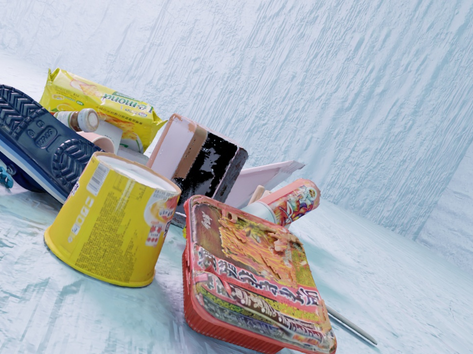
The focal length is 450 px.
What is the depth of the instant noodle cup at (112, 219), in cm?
51.6
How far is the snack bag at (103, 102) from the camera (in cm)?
89.2
